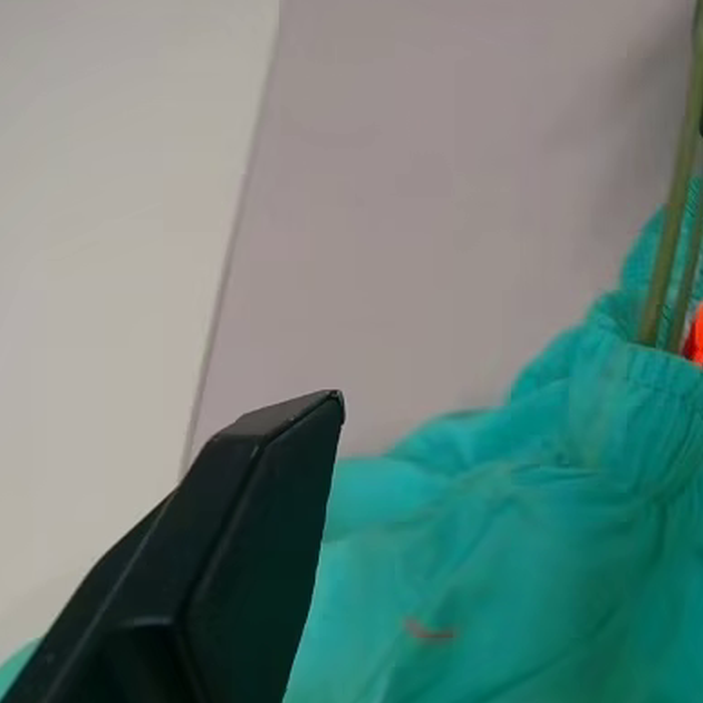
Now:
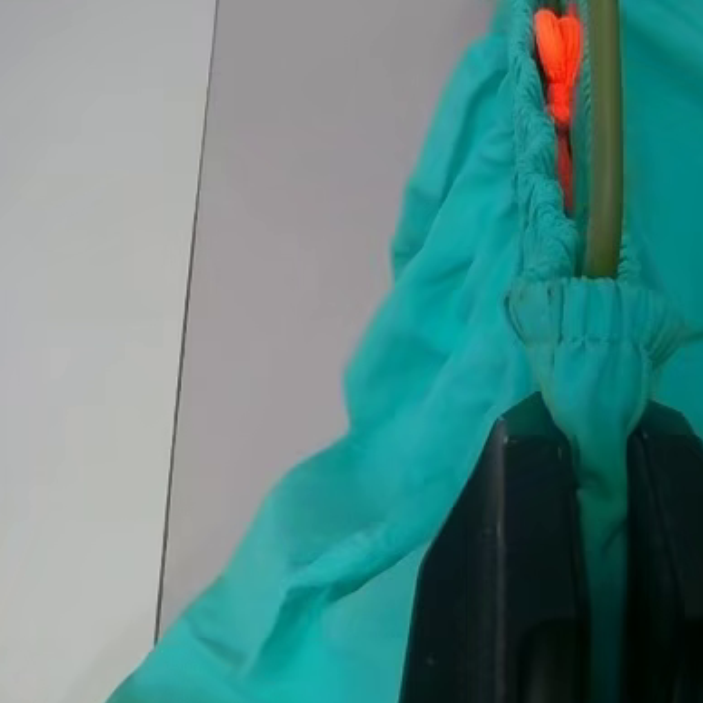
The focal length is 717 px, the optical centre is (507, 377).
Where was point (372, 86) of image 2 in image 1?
[414, 147]
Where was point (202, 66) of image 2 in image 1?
[253, 113]
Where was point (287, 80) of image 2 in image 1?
[334, 134]
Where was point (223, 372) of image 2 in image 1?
[244, 401]
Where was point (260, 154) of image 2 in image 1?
[301, 200]
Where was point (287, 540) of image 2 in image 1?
hidden
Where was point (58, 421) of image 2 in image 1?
[74, 433]
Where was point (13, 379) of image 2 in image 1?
[34, 389]
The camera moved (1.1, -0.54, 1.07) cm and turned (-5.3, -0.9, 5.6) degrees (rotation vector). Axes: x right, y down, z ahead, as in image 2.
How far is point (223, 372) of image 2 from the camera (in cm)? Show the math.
In image 1: (244, 401)
Lens distortion: small
Without the rotation = (244, 401) rotated by (5.3, 0.9, -5.6) degrees = (257, 360)
Disparity in x = 257 − 223 = 34 px
Pixels from centre = 257 − 507 = -250 px
Depth = (focal length × move right − pixels from centre × move ahead) ÷ disparity = (717 × 1.1 − (-250) × 1.07) ÷ 34 = (788.7 − (-267.5)) ÷ 34 = 1056.2 ÷ 34 = 31.1 cm
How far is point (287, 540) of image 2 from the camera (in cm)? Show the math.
In image 1: hidden, so can't triangulate
Depth ≈ 24.1 cm
